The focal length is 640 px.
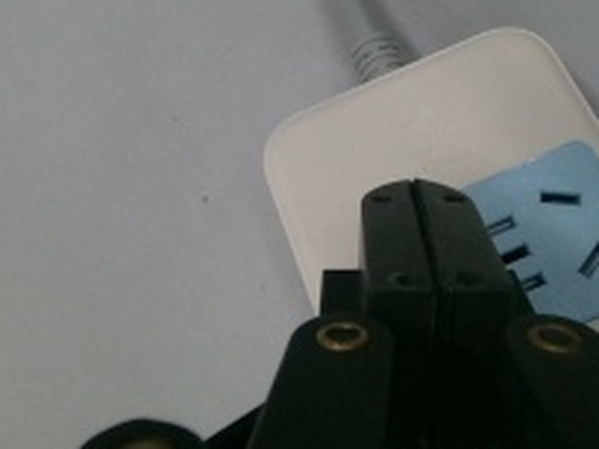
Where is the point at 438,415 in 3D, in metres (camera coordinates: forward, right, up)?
(0.078, 0.017, -0.023)

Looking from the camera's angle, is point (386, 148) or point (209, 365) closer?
point (386, 148)

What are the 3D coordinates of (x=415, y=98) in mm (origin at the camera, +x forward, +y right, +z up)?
(139, 26, 28)

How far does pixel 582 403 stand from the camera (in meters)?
0.060

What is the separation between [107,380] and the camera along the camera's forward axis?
166 mm

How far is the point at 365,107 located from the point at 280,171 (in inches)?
0.94

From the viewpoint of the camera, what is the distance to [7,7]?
0.698 ft

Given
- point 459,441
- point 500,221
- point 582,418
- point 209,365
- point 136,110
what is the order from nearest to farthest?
point 582,418
point 459,441
point 500,221
point 209,365
point 136,110

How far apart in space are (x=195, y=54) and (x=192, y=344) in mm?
84

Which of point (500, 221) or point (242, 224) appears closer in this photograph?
point (500, 221)

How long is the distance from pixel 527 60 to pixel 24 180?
0.143m

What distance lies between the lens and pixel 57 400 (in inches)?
6.61

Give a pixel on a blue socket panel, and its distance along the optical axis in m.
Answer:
(559, 230), 0.124 m

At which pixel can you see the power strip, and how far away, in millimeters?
(415, 127), 137 millimeters

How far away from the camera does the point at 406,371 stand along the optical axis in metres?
0.077

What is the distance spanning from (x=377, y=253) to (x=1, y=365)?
5.17 inches

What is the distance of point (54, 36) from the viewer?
8.02 inches

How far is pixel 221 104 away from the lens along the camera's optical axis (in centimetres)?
17.9

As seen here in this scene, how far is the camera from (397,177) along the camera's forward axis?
5.32 inches
